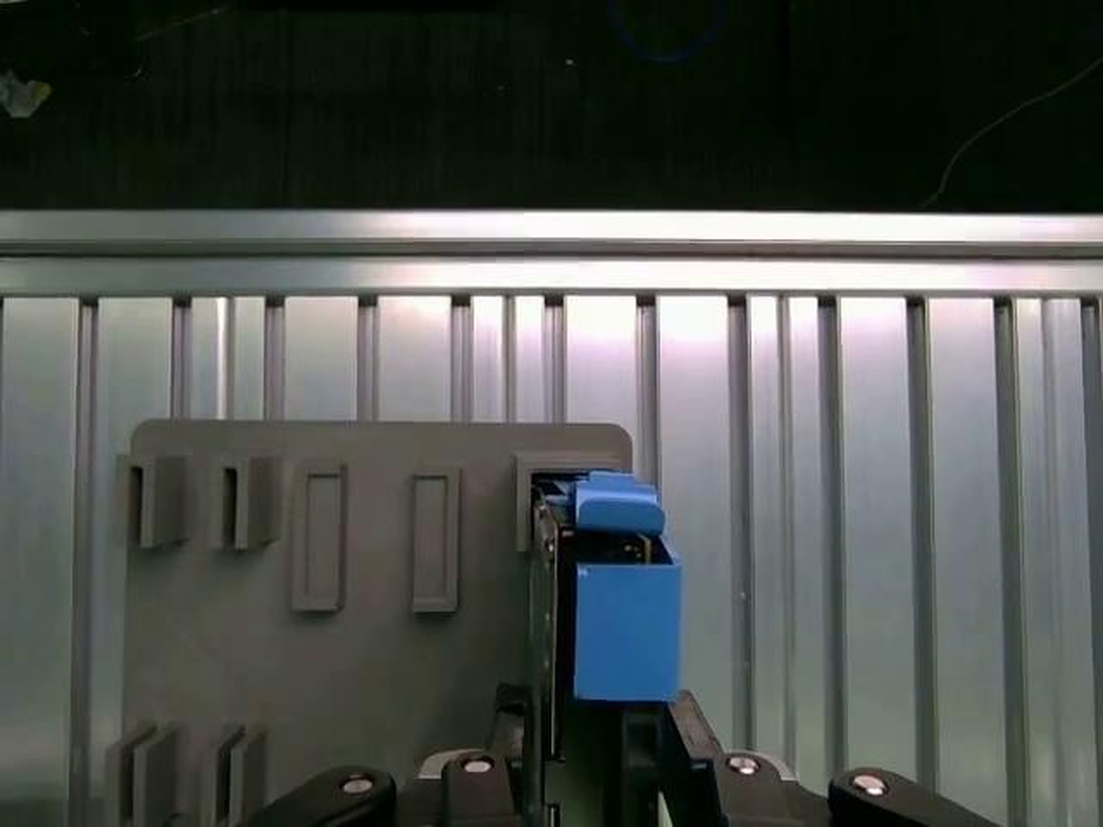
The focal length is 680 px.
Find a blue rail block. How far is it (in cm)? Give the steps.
Location: (614, 503)
Opposite edges: (574, 500), (658, 505)
Size in the image = √((658 − 574)² + (505 − 500)²) = 84 px
Physical size ≈ 1.6 cm
Distance from the camera = focal length × physical size / size in the image = 680 × 1.6 / 84 = 13.0 cm
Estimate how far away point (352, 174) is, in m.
1.10
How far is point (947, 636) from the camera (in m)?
0.29
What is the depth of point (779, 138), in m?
1.13
